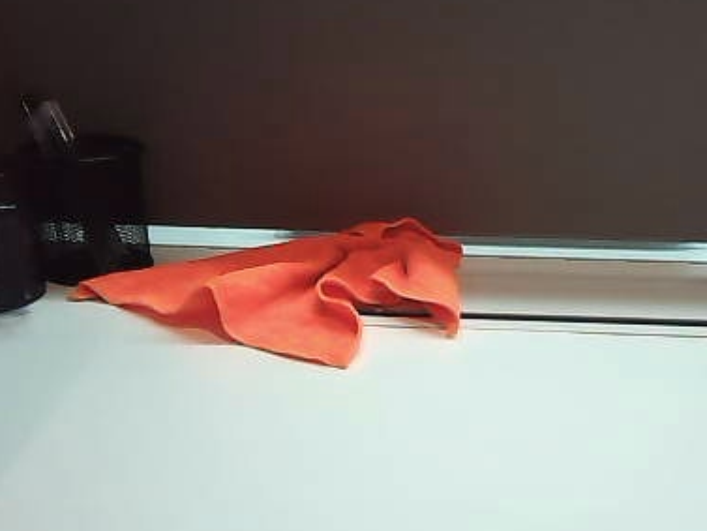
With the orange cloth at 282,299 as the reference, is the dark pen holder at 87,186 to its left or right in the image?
left
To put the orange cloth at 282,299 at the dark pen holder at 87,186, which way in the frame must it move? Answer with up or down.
up
